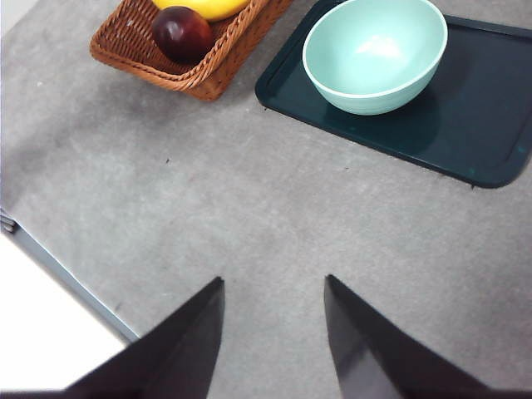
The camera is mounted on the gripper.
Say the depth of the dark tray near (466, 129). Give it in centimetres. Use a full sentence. The distance from the camera to the dark tray near (466, 129) is 32.3 cm.
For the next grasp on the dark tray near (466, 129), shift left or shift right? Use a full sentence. Aligning the TCP with the dark tray near (466, 129) requires a shift to the right.
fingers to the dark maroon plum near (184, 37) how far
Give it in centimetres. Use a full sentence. Distance from the claw tips to the dark maroon plum near (184, 37) is estimated at 37.1 cm.
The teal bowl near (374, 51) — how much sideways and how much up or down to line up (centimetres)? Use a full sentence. For the TCP to aim directly at the teal bowl near (374, 51), the required in-plane correction is 10.2 cm to the right and 7.3 cm up.
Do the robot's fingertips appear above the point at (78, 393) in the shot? Yes.
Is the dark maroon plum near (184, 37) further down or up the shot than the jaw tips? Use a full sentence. In the shot, the dark maroon plum near (184, 37) appears further up.
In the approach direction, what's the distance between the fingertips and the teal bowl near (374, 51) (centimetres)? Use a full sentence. The approach depth from the fingertips to the teal bowl near (374, 51) is about 30.1 cm.
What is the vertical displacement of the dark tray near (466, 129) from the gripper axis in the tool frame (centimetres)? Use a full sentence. In the end effector's frame, the dark tray near (466, 129)'s up/down displacement from the approach line is 1.1 cm up.
